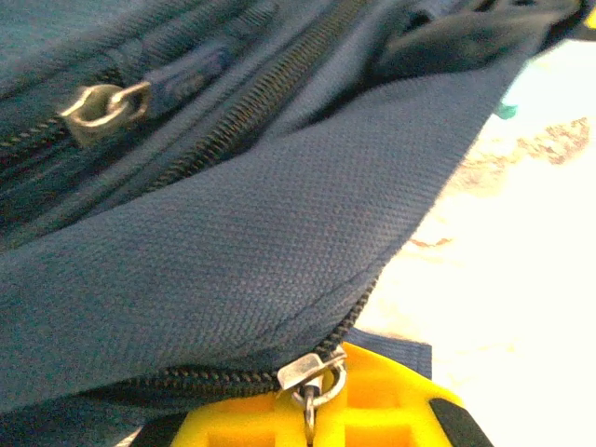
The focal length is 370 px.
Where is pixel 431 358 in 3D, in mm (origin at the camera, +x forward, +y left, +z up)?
(218, -78, -81)

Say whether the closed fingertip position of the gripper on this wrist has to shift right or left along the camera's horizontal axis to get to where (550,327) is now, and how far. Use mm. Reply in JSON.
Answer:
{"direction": "right", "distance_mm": 171}

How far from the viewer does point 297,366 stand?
0.067 meters

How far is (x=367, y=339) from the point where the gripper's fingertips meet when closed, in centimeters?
12.7

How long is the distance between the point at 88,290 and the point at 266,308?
30mm

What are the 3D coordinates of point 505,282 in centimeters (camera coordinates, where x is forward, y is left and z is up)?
(25.4, -14.2, -4.1)

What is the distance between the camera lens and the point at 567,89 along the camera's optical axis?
13.97 inches

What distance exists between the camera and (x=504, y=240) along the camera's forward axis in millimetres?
267

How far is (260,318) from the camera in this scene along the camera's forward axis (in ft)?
0.201

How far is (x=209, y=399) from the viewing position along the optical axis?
6.2 cm

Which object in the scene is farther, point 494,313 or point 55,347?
point 494,313

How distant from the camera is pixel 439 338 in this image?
226 mm

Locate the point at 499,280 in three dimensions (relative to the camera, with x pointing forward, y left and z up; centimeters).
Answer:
(25.3, -13.7, -4.0)

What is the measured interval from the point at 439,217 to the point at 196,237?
226 millimetres

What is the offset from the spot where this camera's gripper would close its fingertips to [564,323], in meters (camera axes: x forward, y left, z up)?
(0.162, -0.184, -0.035)

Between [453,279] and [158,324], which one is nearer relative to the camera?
[158,324]

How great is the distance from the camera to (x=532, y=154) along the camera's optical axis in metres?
0.308

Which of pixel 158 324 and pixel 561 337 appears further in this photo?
pixel 561 337

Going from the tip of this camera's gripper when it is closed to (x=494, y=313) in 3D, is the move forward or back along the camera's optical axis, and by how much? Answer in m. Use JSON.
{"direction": "forward", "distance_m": 0.150}

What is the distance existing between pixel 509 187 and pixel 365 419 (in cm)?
28.3

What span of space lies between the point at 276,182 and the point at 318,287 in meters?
0.021

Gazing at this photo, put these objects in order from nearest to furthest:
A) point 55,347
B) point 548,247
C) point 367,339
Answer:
point 55,347 → point 367,339 → point 548,247

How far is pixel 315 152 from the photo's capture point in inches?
2.96

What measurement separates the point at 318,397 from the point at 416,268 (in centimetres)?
19.0

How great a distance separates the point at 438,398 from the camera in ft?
0.208

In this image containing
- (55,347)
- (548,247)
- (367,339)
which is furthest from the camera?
(548,247)

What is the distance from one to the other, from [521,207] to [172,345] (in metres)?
0.297
